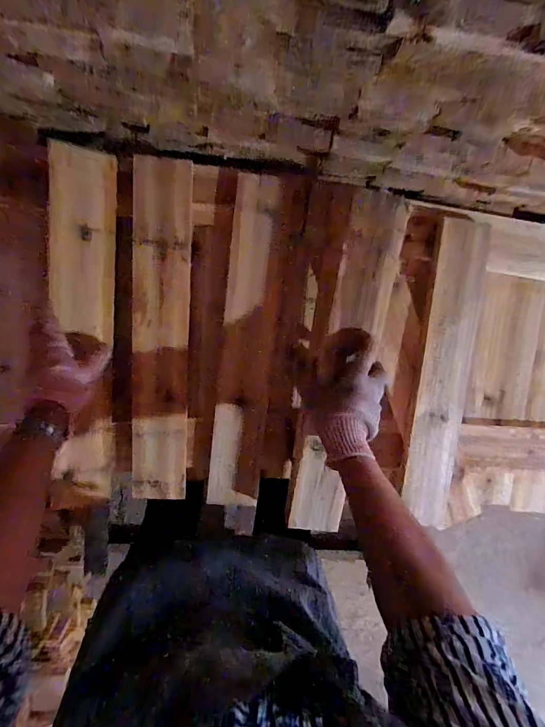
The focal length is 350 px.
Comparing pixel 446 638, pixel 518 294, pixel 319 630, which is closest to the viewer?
pixel 446 638

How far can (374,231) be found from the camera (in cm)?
50.6

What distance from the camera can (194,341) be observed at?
554 mm

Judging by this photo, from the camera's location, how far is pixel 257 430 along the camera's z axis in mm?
586

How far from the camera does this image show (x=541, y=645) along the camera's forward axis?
74.73 inches

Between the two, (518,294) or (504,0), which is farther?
(518,294)

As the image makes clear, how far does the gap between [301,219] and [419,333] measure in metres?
0.260

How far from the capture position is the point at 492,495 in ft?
2.267

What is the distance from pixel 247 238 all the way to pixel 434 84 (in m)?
0.284

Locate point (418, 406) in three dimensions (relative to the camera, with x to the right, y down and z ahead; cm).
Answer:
(23.5, 7.1, 59.4)

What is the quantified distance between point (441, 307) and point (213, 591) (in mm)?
567

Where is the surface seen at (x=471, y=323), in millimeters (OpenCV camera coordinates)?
(313, -62, 584)

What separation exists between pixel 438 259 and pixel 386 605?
482 millimetres

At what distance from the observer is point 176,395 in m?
0.557

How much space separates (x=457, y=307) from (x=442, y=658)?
46.4 centimetres

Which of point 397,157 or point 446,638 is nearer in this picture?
point 446,638

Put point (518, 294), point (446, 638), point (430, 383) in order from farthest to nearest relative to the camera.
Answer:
point (518, 294)
point (430, 383)
point (446, 638)

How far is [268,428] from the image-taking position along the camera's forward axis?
0.588 metres

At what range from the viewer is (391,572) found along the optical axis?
366 millimetres

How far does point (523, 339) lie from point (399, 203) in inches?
14.39

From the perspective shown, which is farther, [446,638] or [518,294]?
[518,294]

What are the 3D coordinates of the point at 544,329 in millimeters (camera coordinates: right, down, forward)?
(484, -61, 668)

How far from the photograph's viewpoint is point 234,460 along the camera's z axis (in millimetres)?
586
